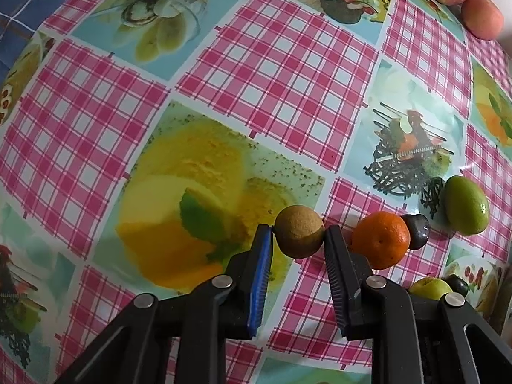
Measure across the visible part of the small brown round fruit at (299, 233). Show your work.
True size ≈ 2.6 cm
Opposite edges: (290, 205), (308, 257)
Size in the image = sqrt((308 - 290)^2 + (257 - 205)^2) = 55 px
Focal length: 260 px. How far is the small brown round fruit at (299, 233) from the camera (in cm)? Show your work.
Distance from the camera = focal length * true size / size in the image = 260 * 2.6 / 55 = 12.3 cm
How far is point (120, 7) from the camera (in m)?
0.15
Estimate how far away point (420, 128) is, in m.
0.21
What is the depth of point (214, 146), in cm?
15.7
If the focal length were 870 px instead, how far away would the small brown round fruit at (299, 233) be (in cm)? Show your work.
Distance from the camera = focal length * true size / size in the image = 870 * 2.6 / 55 = 41.1 cm
